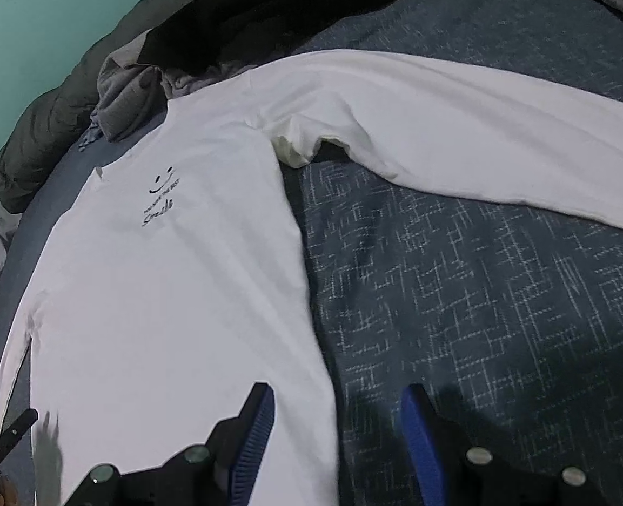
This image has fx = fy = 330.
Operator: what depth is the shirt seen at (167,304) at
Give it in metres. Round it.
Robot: approx. 0.25 metres
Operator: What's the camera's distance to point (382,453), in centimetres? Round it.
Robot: approx. 13 centimetres
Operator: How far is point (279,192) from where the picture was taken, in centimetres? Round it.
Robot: approx. 23 centimetres
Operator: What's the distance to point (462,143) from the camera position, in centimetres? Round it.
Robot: approx. 19 centimetres
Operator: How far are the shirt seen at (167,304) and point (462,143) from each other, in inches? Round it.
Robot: approx. 10 inches
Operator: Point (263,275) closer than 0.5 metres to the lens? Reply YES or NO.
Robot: YES
